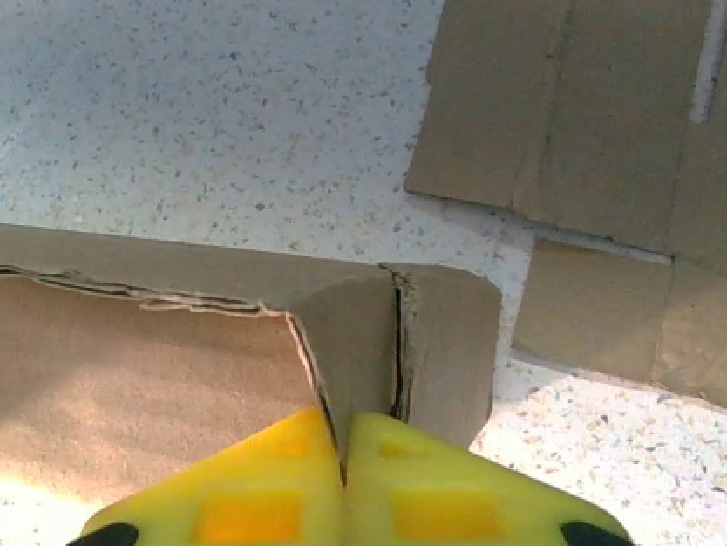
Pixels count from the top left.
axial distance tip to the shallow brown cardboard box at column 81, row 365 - 2 centimetres
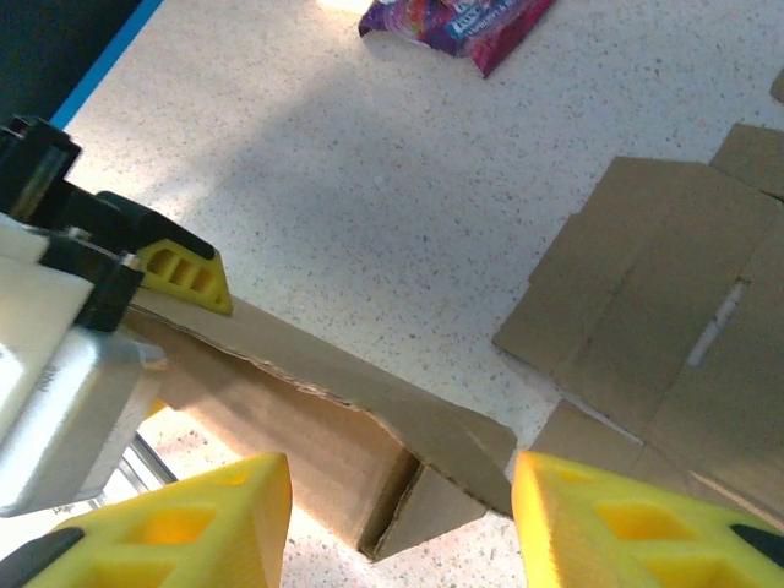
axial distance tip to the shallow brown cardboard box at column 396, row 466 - 4 centimetres
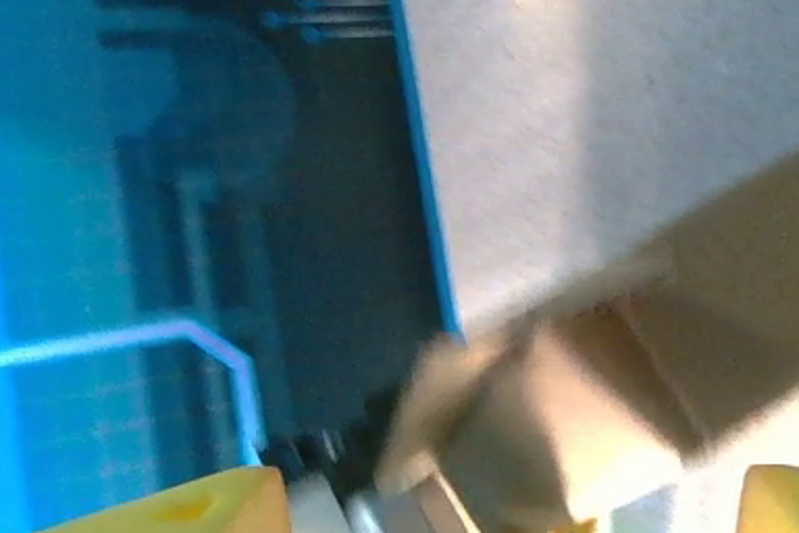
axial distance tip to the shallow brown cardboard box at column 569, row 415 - 9 centimetres
